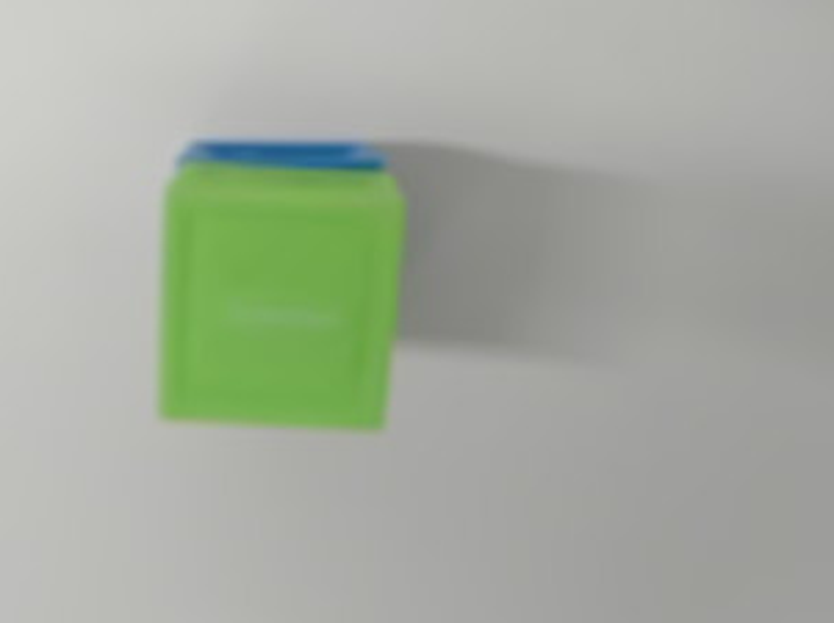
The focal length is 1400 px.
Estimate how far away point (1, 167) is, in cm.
41.7
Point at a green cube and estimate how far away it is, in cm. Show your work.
Pixel: (284, 256)
Edges: (163, 289), (396, 299)
Apparent span = √((396 − 163)² + (299 − 289)²) = 233 px
Physical span ≈ 5.3 cm
Distance from the camera = focal length × physical span / apparent span = 1400 × 5.3 / 233 = 31.8 cm
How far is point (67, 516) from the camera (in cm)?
44.7
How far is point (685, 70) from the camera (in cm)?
40.6
